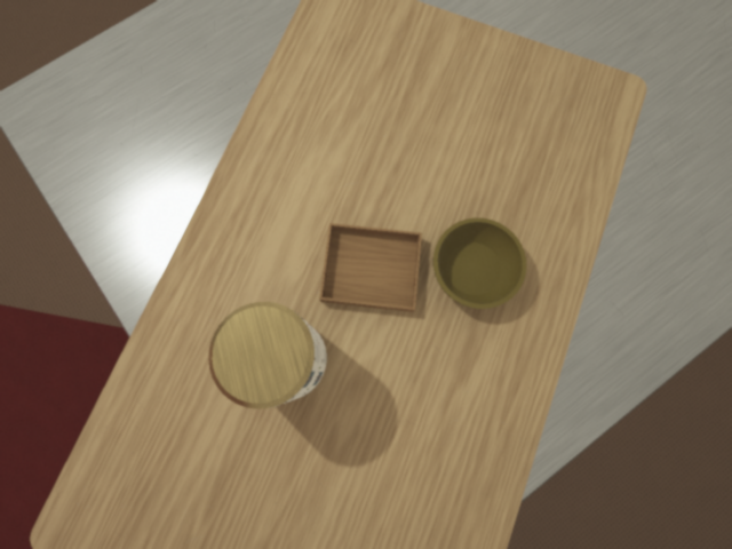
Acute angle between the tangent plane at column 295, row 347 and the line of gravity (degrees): 90
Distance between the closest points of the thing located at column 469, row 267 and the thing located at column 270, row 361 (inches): 4.6
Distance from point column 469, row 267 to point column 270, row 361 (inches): 8.6
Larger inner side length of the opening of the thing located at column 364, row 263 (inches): 3.3
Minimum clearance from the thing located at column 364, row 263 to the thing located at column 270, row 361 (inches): 0.9
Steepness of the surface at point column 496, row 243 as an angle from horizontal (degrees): 57
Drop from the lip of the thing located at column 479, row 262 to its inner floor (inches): 1.0
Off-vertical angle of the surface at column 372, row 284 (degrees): 90
